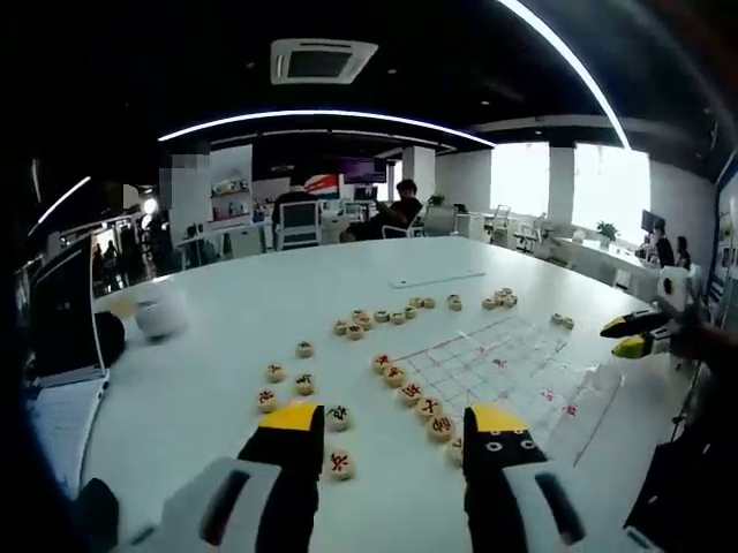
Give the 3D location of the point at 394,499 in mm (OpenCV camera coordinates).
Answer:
(6, 155, 141)

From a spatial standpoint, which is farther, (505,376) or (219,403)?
(505,376)

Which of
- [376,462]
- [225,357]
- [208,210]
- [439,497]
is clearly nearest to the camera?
[439,497]

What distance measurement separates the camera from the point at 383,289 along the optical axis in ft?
1.78

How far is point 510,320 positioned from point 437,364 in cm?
19.7

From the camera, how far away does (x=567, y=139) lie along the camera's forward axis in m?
2.87

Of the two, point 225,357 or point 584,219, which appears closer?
point 225,357

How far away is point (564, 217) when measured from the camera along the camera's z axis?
11.727ft

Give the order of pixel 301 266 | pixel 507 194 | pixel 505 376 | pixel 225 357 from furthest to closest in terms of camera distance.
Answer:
pixel 507 194
pixel 301 266
pixel 225 357
pixel 505 376

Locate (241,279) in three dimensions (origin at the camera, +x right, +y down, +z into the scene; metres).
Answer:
(-0.427, -0.057, 0.622)

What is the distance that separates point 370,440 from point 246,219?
3.82m

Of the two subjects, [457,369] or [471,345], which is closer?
[457,369]

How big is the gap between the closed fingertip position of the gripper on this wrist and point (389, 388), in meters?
0.15

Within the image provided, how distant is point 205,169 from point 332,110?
2428 millimetres

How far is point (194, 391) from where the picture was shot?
222 mm

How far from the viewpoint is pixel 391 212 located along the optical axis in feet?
8.00

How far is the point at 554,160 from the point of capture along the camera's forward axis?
3368mm

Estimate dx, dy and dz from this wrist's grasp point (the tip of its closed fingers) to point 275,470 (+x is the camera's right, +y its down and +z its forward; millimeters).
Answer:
(-33, 4, -68)

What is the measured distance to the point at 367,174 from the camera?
2930 mm

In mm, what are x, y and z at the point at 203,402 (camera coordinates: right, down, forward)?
(-219, 124, 209)

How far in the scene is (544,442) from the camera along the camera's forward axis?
0.17 metres

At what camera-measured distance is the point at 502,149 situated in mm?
4319

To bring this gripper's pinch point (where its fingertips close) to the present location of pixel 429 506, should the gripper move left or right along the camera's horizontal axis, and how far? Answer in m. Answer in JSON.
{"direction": "right", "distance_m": 0.035}

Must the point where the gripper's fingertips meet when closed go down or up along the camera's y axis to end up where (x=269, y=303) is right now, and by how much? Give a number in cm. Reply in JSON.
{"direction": "up", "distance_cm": 4.0}

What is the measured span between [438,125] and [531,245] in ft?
9.64

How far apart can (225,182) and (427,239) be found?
3464 millimetres

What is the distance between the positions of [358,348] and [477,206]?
5970 millimetres
